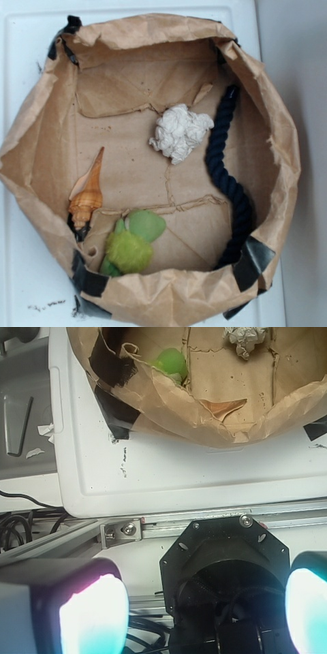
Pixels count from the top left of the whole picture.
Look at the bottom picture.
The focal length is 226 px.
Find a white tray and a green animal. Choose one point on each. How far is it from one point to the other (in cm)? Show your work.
White tray: at (214, 477), depth ≈ 28.4 cm
Green animal: at (171, 359), depth ≈ 23.7 cm
Difference in the image plane ≈ 13.4 cm
Depth difference = 28.4 − 23.7 = 4.7 cm
Straight-line distance = √(difference in the image plane² + depth difference²) = √(13.4² + 4.7²) = 14.2 cm
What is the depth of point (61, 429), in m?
0.291
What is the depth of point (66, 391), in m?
0.287
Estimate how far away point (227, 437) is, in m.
0.139
